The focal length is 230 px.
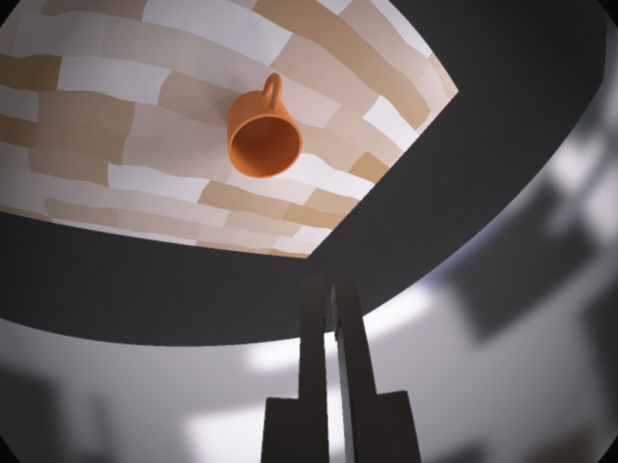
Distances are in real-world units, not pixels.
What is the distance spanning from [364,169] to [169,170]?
14.24 inches

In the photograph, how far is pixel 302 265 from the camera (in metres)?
2.243

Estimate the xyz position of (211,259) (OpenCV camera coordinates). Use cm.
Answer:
(-77.9, 22.9, 172.8)

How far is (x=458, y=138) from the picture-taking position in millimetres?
1452

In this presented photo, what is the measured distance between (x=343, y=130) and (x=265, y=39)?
198 mm

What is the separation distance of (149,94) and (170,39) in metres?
0.078

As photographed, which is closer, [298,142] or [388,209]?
[298,142]

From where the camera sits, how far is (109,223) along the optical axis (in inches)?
13.09

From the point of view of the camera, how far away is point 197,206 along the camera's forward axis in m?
0.389

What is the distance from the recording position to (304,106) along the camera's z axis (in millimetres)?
306

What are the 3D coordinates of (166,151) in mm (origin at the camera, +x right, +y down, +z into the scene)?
(-214, -120, 286)

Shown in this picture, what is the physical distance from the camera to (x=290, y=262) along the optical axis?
2125 millimetres

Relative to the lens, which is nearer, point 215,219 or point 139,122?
point 139,122

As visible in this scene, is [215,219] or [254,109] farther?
[215,219]

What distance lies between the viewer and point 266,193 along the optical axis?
42.0 cm

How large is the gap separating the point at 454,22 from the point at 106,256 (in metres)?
2.766

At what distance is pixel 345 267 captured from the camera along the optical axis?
2593mm

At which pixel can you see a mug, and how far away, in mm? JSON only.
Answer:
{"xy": [264, 135], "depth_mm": 321}
